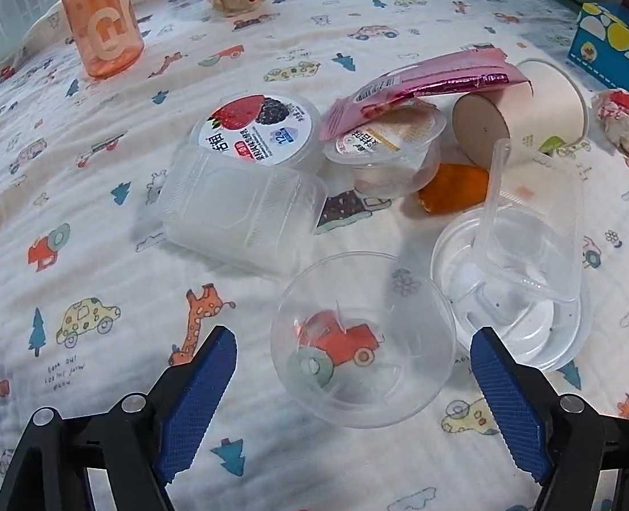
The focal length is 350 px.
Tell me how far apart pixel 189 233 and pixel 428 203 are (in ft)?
0.437

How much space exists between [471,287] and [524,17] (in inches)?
18.22

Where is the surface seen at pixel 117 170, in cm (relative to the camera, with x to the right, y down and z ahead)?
(-14.8, -6.0, 22.7)

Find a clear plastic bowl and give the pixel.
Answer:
(363, 336)

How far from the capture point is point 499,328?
16.1 cm

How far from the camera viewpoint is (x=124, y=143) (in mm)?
240

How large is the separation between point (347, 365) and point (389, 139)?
12.1cm

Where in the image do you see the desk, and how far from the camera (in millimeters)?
(65,188), 224 millimeters

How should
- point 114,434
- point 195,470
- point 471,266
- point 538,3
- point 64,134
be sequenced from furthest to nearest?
point 538,3 > point 64,134 > point 471,266 > point 195,470 > point 114,434

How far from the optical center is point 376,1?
1.164 feet

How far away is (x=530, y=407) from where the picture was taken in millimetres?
68

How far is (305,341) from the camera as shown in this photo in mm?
166

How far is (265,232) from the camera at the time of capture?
17.9 cm

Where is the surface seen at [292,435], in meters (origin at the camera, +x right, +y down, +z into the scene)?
(-0.012, 0.081, 0.144)

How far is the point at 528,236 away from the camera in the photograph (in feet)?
0.603

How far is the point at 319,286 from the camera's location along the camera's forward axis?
0.180m

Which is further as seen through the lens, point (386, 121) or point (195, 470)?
point (386, 121)

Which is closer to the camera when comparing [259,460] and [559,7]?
[259,460]

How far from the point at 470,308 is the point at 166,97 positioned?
285 millimetres
